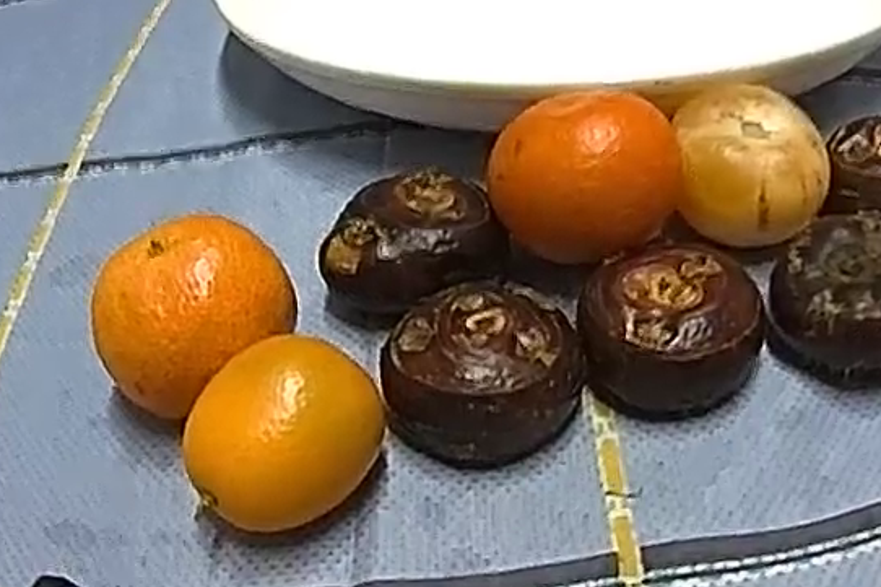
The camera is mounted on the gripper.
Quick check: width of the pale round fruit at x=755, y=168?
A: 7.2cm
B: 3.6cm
B: 3.6cm
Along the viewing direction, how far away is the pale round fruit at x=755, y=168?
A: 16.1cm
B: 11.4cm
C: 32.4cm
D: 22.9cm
D: 22.9cm
